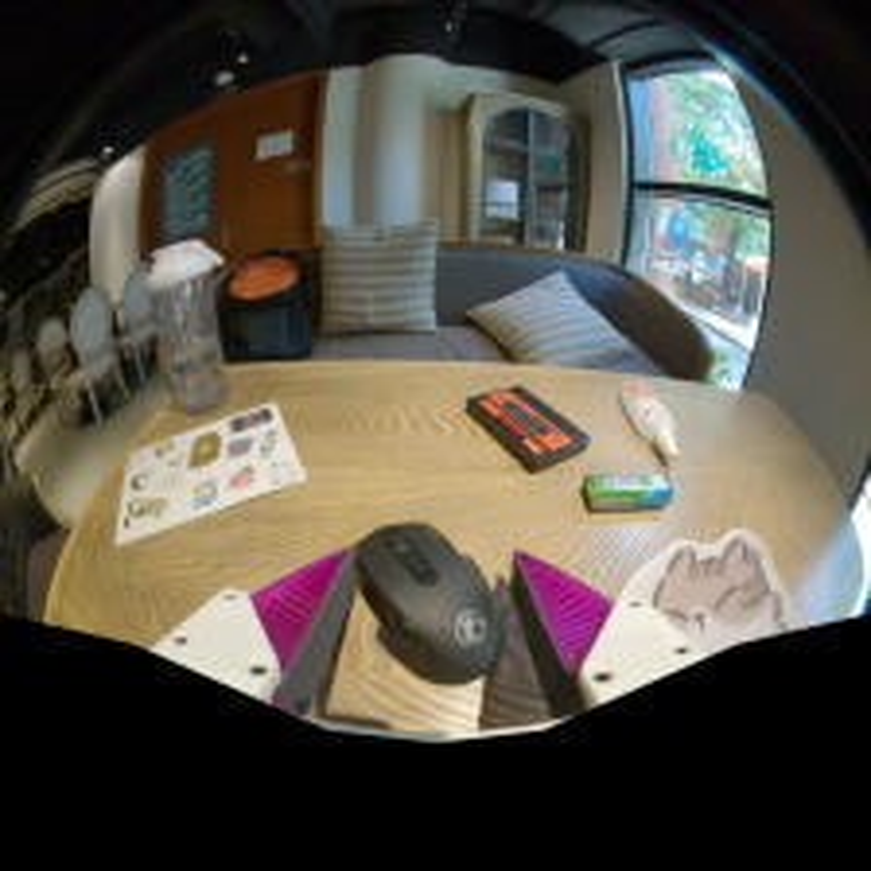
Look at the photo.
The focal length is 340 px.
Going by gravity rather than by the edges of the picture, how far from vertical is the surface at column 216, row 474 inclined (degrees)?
90°.

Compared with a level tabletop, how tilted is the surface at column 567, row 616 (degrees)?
32°.

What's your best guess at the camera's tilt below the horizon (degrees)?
37°.

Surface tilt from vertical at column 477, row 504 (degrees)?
90°.

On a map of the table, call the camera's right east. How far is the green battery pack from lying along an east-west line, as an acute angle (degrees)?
3°.

